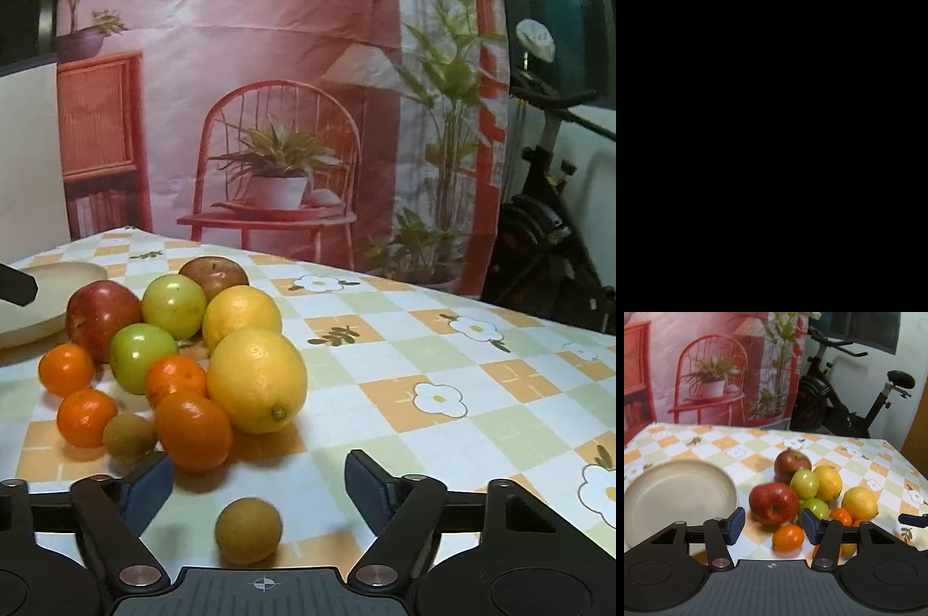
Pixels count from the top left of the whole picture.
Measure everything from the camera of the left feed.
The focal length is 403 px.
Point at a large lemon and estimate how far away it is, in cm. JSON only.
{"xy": [256, 380], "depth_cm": 20.6}
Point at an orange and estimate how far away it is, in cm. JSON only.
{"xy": [192, 432], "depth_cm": 19.2}
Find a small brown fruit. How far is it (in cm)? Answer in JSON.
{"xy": [249, 531], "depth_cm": 14.5}
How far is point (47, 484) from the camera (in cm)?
19.2
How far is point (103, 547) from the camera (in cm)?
6.4
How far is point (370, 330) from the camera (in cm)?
35.2
